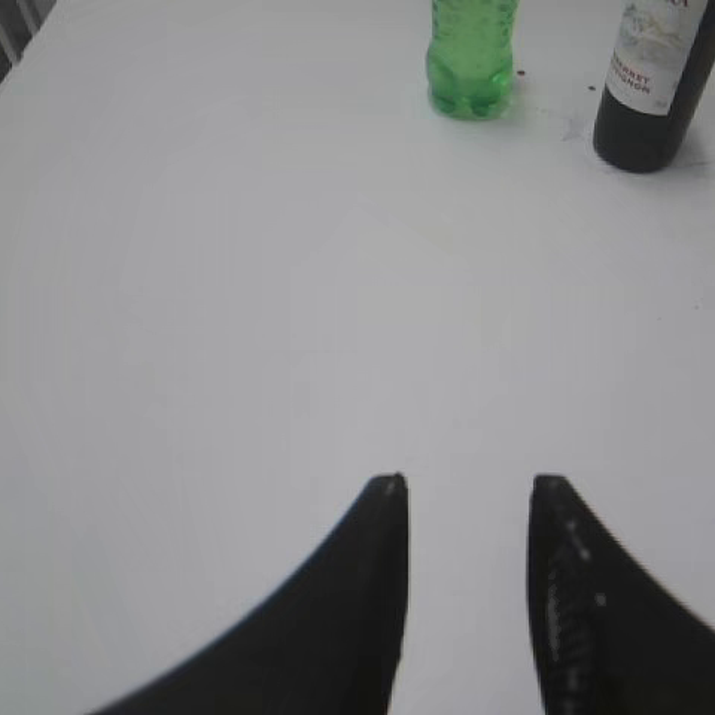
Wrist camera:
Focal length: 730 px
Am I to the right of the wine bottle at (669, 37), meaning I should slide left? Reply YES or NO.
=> NO.
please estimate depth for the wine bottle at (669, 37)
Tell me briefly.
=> 405 mm, roughly.
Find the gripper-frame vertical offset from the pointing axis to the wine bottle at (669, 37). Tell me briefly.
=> That's 85 mm up, gripper frame.
